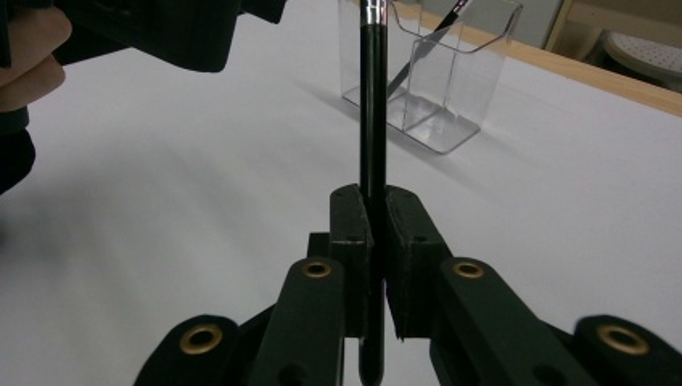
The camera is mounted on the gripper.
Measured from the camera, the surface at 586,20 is 46.6 inches away.
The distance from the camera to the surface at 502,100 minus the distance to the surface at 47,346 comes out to 6.1 inches.
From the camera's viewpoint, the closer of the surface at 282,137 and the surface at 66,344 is the surface at 66,344.
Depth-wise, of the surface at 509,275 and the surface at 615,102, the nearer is the surface at 509,275.
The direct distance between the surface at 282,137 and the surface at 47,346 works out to 8.0 inches.
